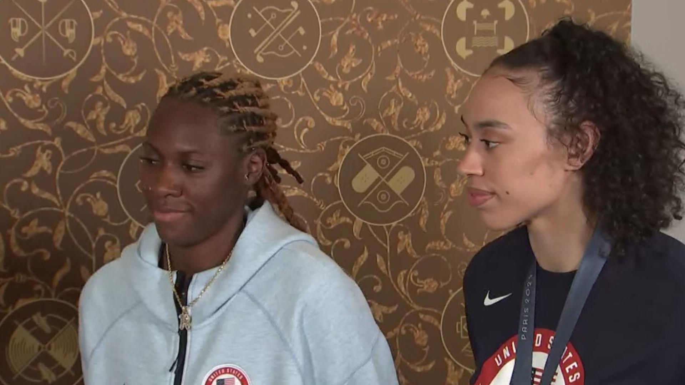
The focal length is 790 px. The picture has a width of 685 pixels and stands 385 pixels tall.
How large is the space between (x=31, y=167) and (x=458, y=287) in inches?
39.2

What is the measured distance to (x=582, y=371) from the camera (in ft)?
3.76

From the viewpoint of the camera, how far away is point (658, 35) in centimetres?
185

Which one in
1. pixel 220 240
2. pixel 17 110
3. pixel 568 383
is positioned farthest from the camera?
pixel 17 110

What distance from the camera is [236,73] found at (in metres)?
1.73

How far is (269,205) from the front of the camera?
4.65 feet

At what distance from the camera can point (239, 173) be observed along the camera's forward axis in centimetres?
134

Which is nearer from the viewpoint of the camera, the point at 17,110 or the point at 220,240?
the point at 220,240

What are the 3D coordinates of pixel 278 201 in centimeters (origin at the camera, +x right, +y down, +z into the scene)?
(-12, 2, 148)

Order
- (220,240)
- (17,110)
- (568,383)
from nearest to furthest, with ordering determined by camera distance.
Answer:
(568,383)
(220,240)
(17,110)

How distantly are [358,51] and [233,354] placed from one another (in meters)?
0.79

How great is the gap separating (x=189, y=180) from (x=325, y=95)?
567 millimetres

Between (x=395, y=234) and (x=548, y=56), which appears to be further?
(x=395, y=234)

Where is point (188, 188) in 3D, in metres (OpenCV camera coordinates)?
(-0.25, -0.01, 1.29)

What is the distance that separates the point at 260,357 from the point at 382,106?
73cm

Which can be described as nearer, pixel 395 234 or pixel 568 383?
pixel 568 383

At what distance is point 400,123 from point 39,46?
2.63ft

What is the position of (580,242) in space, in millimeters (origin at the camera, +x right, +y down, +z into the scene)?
(366, 77, 1221)

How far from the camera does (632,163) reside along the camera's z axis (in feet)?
3.87

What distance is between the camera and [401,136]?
1.82 metres

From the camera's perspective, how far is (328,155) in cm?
179

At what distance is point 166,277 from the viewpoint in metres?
1.39

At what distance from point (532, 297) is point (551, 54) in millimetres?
380
